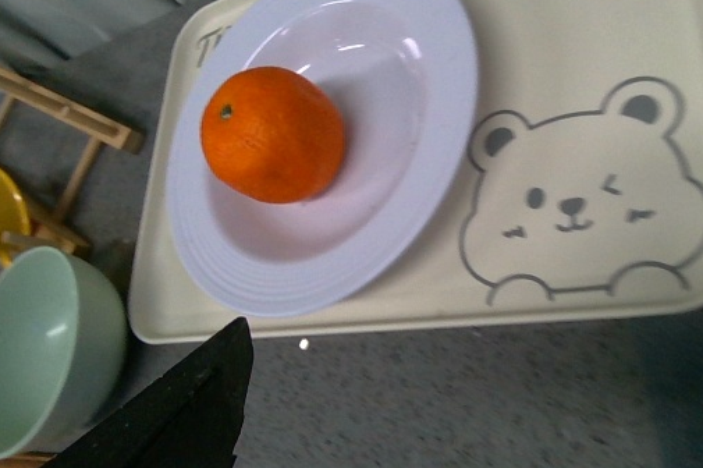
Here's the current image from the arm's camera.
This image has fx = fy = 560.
sideways offset the orange vs gripper
Answer in inches. Round it.

Left: 3 inches.

Hey, is the plate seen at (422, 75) within 4 inches of your fingertips right now?

Nope.

Along the approach direction, how far must the gripper still advance to reach the orange (inches)? Round it.

Approximately 8 inches.

